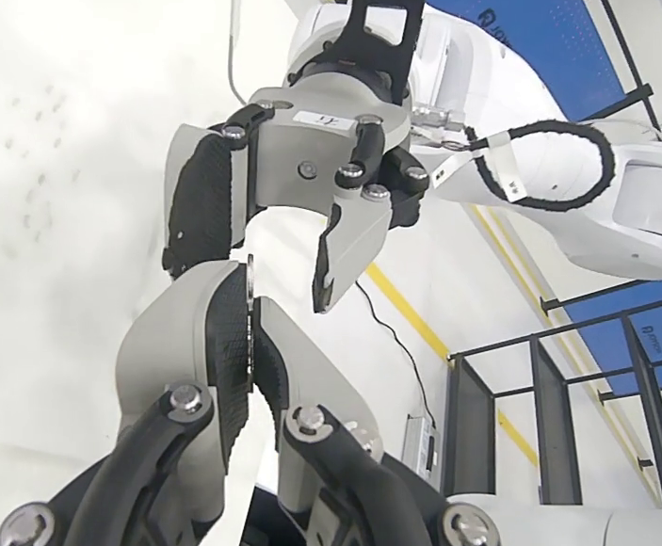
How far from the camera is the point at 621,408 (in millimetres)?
5197

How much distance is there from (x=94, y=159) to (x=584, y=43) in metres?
3.108

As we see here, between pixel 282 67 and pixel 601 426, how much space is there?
5013 millimetres

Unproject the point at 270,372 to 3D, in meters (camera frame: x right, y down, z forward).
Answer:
(-0.015, 0.025, 0.110)

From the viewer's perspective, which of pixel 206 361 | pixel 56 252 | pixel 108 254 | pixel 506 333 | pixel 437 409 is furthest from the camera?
pixel 506 333

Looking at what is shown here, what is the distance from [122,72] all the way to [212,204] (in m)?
0.234

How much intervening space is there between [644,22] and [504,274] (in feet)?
11.250

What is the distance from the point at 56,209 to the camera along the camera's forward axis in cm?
24.2

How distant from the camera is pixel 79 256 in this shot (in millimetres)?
246

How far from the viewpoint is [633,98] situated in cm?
284.5

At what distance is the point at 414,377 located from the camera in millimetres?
2002

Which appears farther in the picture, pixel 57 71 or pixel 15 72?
pixel 57 71

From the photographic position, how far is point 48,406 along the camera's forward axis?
0.674 feet

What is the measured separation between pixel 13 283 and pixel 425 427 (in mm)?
1773

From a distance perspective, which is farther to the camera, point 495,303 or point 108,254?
point 495,303

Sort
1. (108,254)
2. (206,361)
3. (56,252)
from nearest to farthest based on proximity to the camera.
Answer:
(206,361)
(56,252)
(108,254)

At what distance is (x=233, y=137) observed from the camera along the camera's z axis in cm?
16.5

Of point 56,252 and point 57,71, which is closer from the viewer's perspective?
point 56,252

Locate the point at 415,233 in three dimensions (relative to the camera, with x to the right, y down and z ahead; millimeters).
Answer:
(446, -205, 2532)

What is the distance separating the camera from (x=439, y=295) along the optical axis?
2.507m

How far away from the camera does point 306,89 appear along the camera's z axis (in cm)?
21.8

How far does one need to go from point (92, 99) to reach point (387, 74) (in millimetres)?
196

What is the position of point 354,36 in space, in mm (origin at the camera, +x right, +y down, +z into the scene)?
(11, -117, 234)
